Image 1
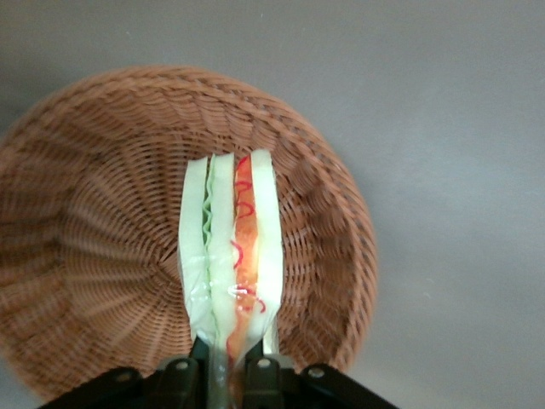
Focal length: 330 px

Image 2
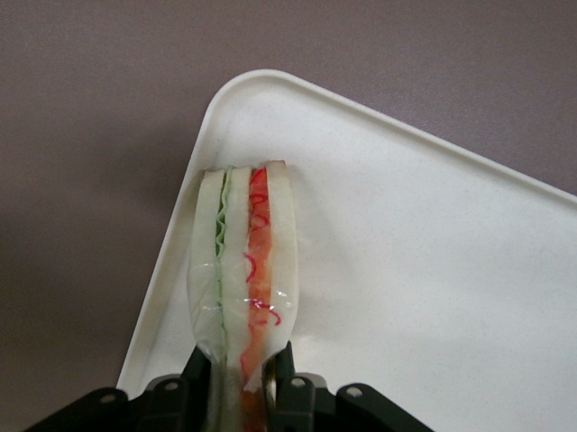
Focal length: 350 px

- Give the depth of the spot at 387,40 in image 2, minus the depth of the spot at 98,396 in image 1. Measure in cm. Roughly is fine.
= 9
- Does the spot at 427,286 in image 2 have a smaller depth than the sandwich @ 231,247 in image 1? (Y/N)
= N
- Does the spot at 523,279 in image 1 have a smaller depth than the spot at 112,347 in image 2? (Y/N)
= N
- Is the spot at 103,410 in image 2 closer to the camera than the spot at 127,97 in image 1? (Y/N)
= Y
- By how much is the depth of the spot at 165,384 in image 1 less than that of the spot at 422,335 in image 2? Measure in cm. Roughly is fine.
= 12
